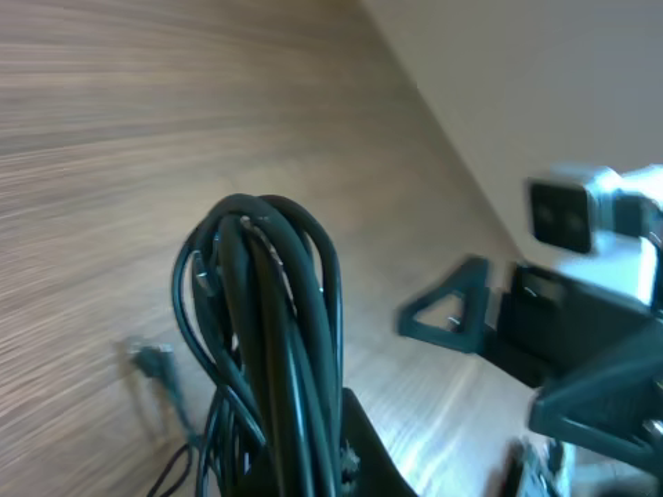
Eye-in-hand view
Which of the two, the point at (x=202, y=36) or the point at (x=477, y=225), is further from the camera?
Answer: the point at (x=477, y=225)
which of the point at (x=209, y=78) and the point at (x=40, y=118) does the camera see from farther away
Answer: the point at (x=209, y=78)
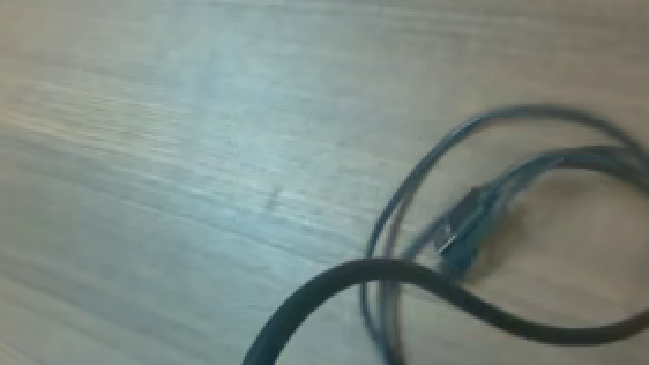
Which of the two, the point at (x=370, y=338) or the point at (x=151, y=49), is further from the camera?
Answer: the point at (x=151, y=49)
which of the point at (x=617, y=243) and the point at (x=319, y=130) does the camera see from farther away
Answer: the point at (x=319, y=130)
